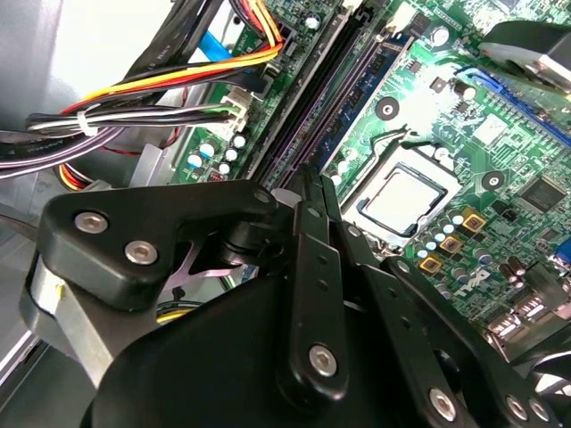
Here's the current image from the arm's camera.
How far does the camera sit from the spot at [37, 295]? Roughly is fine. Estimated at 8 centimetres.
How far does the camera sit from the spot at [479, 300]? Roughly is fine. Estimated at 24 centimetres.
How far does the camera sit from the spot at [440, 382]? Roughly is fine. Estimated at 7 centimetres.
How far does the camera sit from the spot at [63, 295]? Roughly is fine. Estimated at 7 centimetres.
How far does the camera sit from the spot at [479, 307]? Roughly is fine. Estimated at 25 centimetres.
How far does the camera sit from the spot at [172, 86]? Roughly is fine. Estimated at 13 centimetres.
